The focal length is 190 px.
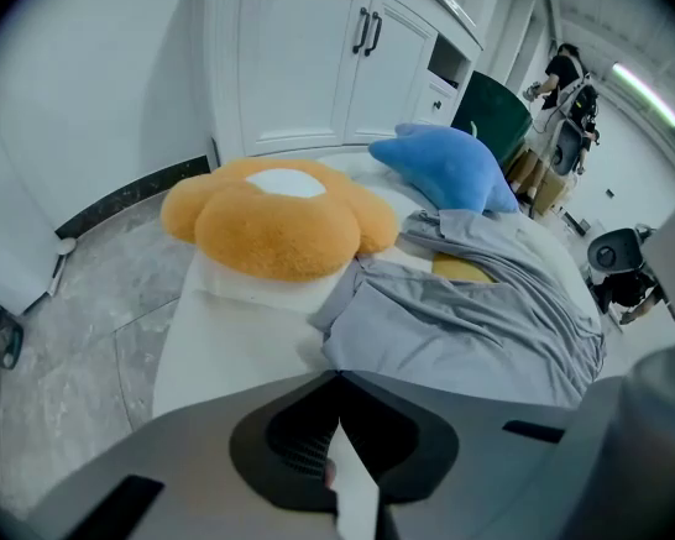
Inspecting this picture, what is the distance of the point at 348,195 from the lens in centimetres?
21.9

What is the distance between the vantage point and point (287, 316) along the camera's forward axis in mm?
165

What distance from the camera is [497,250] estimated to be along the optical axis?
0.222 metres

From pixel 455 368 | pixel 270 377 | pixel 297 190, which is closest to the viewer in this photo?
pixel 270 377

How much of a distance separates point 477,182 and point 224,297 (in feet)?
1.419

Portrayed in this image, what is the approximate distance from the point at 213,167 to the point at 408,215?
2.635ft

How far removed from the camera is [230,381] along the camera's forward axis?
4.05 inches

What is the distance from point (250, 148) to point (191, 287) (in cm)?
36.2

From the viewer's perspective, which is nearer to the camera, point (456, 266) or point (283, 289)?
point (283, 289)

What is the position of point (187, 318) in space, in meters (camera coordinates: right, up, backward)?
(-0.133, -0.041, -0.137)

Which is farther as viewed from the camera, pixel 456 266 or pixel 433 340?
pixel 456 266

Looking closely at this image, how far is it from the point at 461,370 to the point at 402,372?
0.067 metres

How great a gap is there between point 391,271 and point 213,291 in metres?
0.207

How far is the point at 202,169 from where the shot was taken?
0.657m

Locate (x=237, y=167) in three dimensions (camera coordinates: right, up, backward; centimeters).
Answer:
(-15.6, 16.3, -25.7)

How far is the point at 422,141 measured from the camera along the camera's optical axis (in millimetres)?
307

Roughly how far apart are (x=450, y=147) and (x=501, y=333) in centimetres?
33.3

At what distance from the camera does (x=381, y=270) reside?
23.8cm

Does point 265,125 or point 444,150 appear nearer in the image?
point 444,150

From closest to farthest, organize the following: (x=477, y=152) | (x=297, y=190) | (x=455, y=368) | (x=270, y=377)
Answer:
(x=270, y=377), (x=455, y=368), (x=297, y=190), (x=477, y=152)

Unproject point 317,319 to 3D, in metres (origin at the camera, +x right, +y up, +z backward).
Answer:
(-0.020, -0.047, -0.174)

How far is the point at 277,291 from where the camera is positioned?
181mm

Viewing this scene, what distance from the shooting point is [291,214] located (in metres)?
0.155
